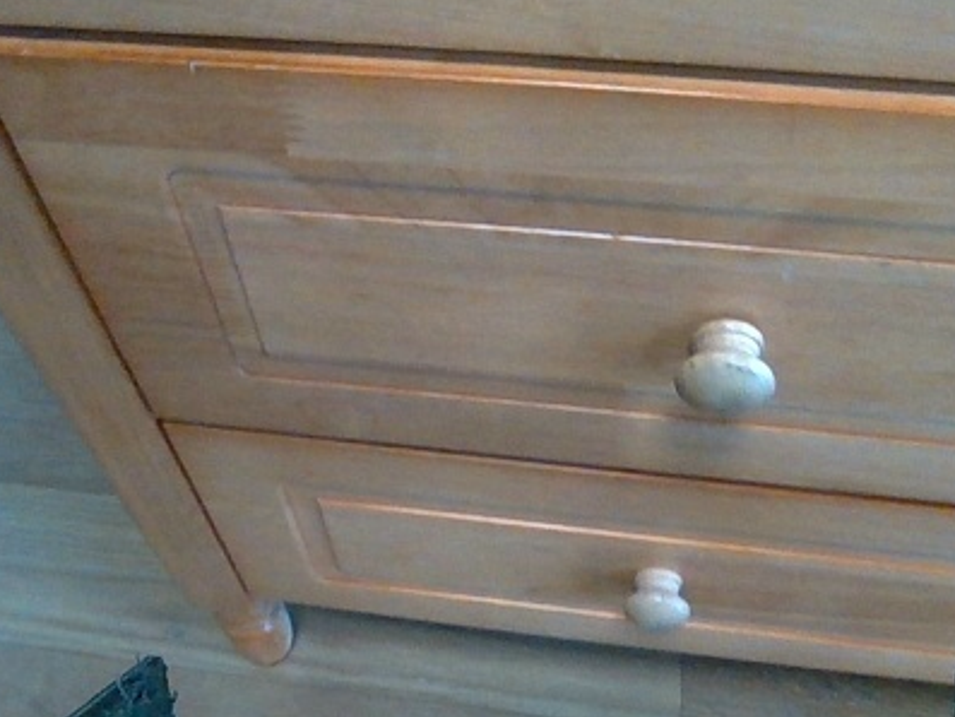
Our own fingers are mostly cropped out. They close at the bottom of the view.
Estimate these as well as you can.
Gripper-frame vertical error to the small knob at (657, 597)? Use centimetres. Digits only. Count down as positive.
15

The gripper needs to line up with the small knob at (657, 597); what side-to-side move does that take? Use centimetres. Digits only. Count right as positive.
6

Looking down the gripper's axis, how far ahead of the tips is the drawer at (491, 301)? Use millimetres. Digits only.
168

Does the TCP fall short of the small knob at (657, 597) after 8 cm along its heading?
yes

